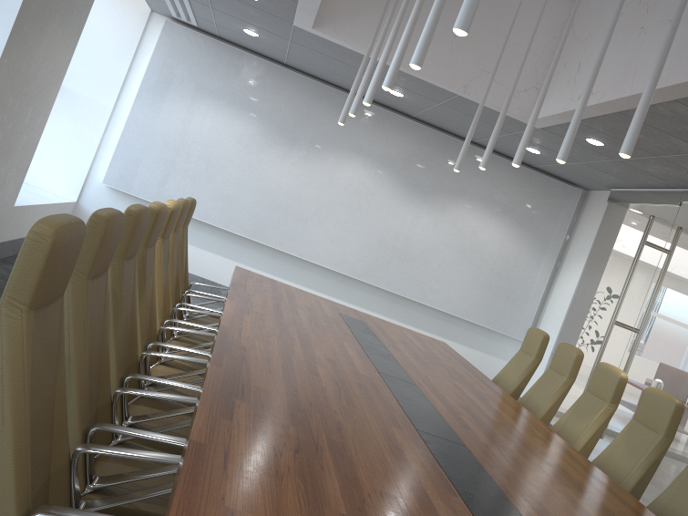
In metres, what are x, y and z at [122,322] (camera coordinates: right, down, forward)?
(-1.04, 0.30, 3.86)

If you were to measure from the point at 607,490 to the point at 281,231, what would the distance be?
807 cm

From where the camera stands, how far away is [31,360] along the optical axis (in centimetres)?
231

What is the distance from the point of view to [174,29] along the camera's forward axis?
11.3 metres

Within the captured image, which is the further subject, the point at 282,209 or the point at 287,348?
the point at 282,209

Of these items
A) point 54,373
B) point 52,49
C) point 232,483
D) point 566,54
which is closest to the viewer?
point 232,483

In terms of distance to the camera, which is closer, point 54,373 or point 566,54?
point 54,373

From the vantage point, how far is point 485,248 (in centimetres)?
1206

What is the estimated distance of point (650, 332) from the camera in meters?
9.08

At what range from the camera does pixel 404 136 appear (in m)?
11.8

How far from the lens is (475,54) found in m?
8.78

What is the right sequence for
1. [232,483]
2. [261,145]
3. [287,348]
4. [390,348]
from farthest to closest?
[261,145] → [390,348] → [287,348] → [232,483]

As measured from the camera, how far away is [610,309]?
401 inches

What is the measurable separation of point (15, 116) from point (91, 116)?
160 inches

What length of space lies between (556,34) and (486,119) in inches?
56.4

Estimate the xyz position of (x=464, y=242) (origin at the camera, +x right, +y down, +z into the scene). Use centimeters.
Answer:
(180, -24, 1201)

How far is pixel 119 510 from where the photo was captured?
3008 millimetres

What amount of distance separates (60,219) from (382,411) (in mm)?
2070

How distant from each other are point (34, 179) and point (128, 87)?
5.95ft

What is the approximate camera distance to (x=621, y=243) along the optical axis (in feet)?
34.5

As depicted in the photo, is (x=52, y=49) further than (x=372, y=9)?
No

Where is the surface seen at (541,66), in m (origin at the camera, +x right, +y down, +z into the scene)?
(2.21, -2.15, 8.87)

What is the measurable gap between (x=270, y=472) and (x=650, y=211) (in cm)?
870
